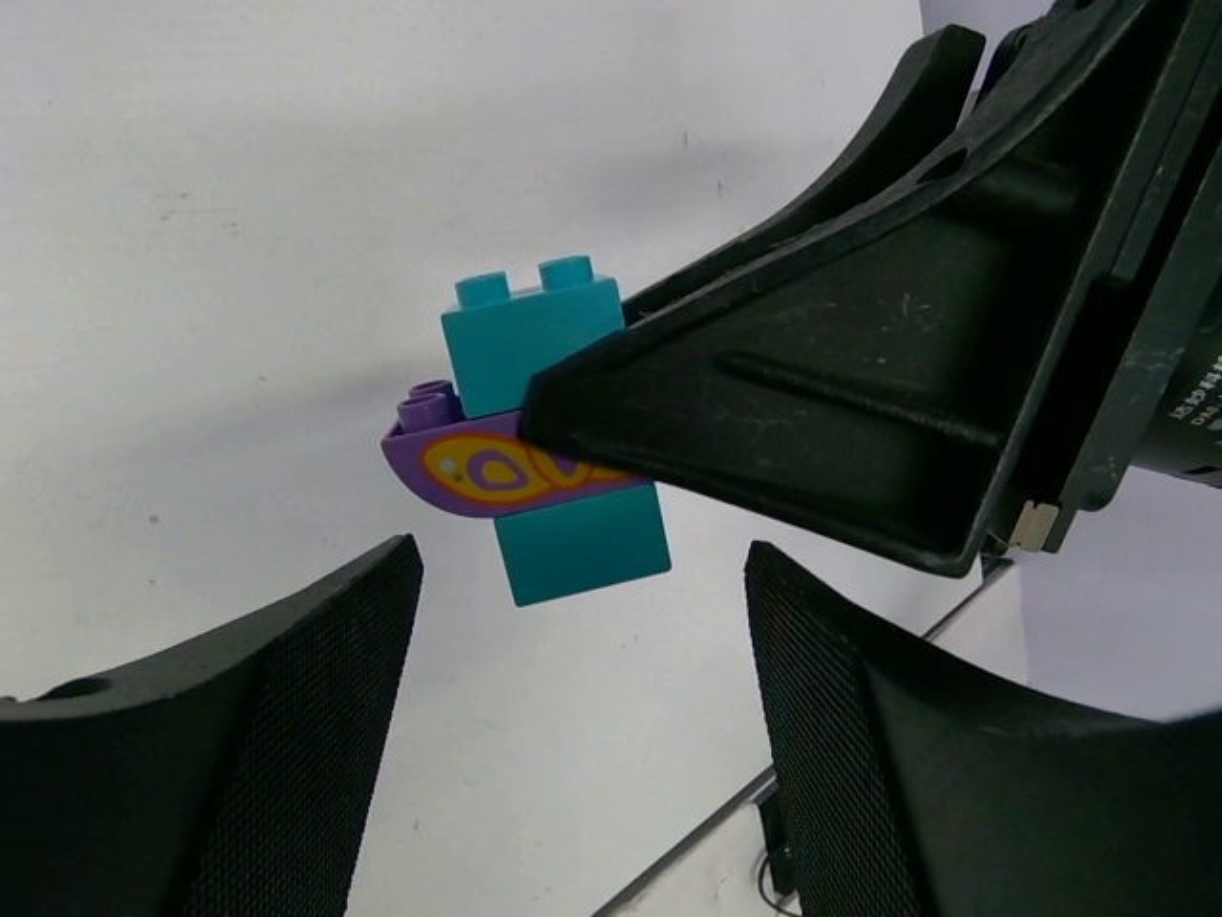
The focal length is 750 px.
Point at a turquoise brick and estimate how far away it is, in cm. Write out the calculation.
Location: (506, 335)
Opposite edges: (450, 352), (621, 315)
Apparent size = √((621 − 450)² + (352 − 315)²) = 175 px
Actual size ≈ 3.1 cm
Depth = focal length × actual size / apparent size = 750 × 3.1 / 175 = 13.3 cm
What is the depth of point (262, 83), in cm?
28.6
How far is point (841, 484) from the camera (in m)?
0.132
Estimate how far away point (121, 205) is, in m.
0.260
